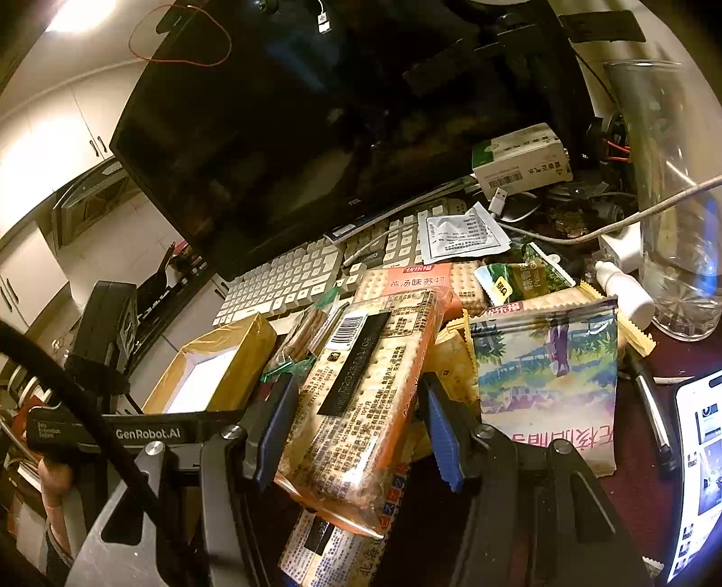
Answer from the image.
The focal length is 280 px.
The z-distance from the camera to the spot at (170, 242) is 143.4 cm.
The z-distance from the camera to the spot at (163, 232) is 140.0 cm.
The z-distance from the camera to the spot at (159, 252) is 136.2 cm.
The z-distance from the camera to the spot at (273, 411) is 8.8 cm.
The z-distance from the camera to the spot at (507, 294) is 16.4 cm.
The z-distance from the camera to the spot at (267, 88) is 25.7 cm.
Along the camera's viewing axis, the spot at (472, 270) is 20.8 cm out.
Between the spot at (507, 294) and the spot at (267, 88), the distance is 35.2 cm.
